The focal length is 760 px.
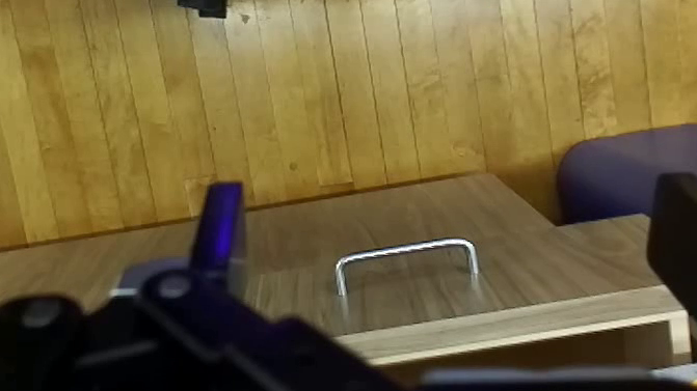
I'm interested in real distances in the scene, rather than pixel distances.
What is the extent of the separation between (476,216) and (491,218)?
21 mm

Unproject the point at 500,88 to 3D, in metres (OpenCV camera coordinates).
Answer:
(0.258, -0.184, 1.306)

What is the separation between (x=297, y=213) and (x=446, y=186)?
0.775 ft

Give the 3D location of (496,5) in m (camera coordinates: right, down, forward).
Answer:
(0.247, -0.320, 1.275)

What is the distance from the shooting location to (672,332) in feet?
1.85

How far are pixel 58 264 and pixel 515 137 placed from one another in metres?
0.77

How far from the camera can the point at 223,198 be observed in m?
0.15

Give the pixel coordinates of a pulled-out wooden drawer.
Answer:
[518, 319]

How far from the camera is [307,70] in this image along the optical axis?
4.163 ft

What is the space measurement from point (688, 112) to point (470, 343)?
0.96m

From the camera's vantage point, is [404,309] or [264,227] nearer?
[404,309]

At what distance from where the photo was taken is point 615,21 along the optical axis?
1.29m

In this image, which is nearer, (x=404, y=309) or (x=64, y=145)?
(x=404, y=309)

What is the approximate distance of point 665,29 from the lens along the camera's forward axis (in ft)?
4.24

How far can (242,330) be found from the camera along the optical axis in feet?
0.33

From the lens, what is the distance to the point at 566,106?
132.0 centimetres

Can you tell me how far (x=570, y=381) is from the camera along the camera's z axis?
103mm

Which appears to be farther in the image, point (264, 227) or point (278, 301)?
point (264, 227)
